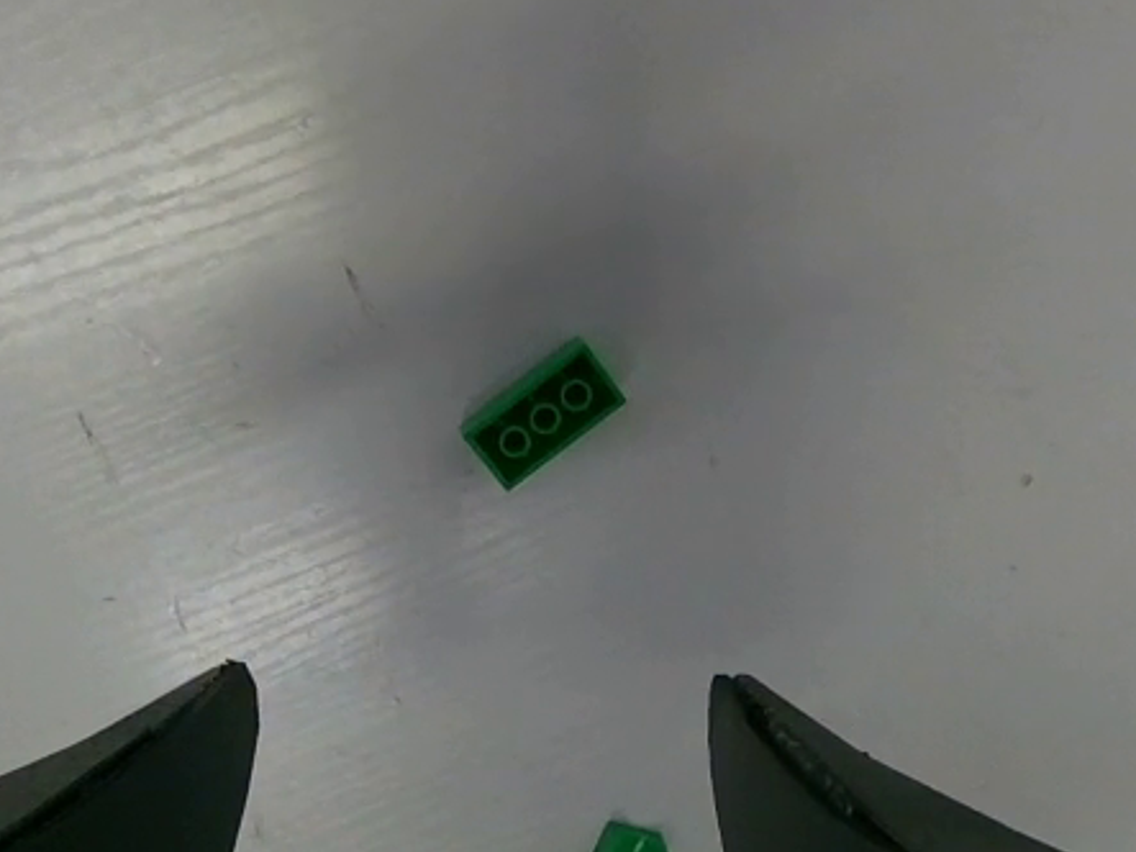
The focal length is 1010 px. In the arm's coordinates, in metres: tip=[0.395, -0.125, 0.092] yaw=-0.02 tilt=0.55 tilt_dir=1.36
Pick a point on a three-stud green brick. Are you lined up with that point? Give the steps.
Three-stud green brick: pixel (544, 414)
Spot straight below the gripper: (455, 528)
Offset right in the picture ~ 0.019 m
Offset up in the picture ~ 0.027 m
Picture right, in the arm's axes = (cos(yaw), sin(yaw)) = (cos(-0.02), sin(-0.02)) = (1.000, -0.020)
Picture up, in the arm's axes = (-sin(yaw), cos(yaw)) = (0.020, 1.000)
Move = offset right * picture right + offset up * picture up = 0.019 * (1.000, -0.020) + 0.027 * (0.020, 1.000) = (0.020, 0.027) m
Target = tip + move = (0.395, -0.125) + (0.020, 0.027) = (0.415, -0.098) m
Length of the move = sqrt(0.020**2 + 0.027**2) = 0.034 m
Lined up (within 0.02 m)? 0.034 >= 0.02, so no
